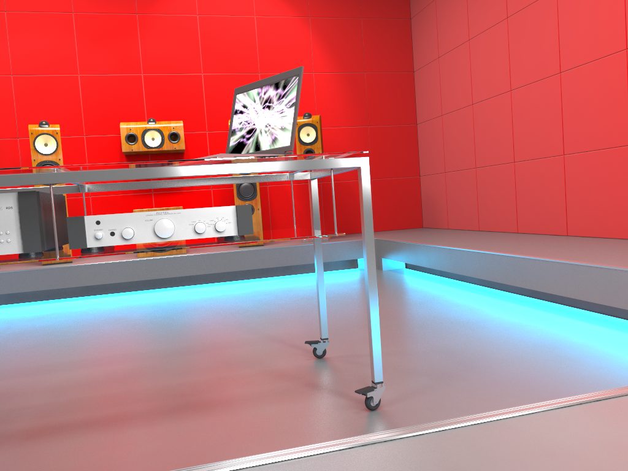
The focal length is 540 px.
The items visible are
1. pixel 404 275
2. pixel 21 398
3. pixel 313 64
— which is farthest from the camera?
pixel 313 64

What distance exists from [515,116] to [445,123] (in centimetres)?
99

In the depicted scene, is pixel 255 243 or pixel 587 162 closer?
pixel 587 162

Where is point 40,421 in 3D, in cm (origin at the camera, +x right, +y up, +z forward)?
(-78, -53, 155)

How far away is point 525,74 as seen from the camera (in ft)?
11.9

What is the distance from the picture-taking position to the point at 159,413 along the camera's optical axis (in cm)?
154

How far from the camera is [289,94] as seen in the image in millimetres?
1650

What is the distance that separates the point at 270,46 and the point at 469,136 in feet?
6.32

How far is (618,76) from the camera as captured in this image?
9.53ft

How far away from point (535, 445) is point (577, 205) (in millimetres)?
2955

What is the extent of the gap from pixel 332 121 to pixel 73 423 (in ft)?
13.0

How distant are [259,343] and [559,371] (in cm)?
114

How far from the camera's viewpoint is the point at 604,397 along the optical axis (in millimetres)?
793

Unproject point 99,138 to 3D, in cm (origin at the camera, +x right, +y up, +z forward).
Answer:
(-178, 81, 453)

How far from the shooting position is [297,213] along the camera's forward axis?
4981 millimetres

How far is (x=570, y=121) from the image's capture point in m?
3.28

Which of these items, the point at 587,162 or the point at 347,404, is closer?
the point at 347,404

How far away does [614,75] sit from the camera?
2.93 meters

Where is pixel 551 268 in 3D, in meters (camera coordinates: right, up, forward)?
(1.03, -0.14, 2.35)

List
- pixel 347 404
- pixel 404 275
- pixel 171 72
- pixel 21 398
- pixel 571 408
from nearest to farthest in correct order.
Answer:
1. pixel 571 408
2. pixel 347 404
3. pixel 21 398
4. pixel 404 275
5. pixel 171 72

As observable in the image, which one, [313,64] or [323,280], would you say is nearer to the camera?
[323,280]

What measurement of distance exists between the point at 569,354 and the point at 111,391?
152 centimetres

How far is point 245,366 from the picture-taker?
195 cm
